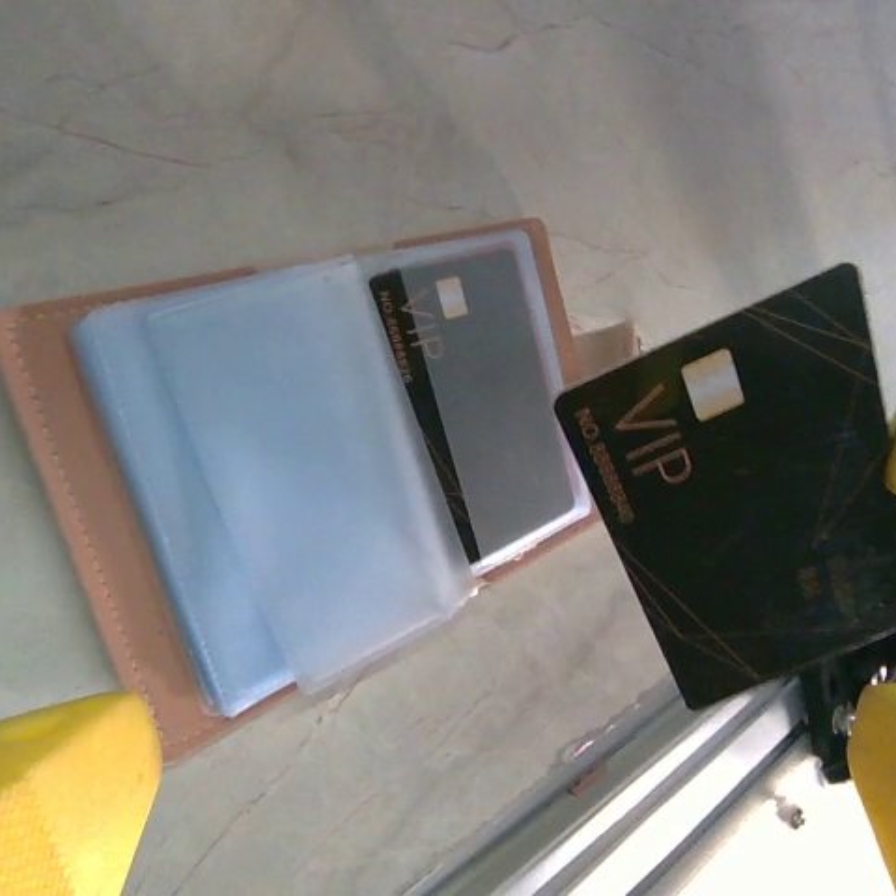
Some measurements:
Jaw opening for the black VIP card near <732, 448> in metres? Around 0.052 m
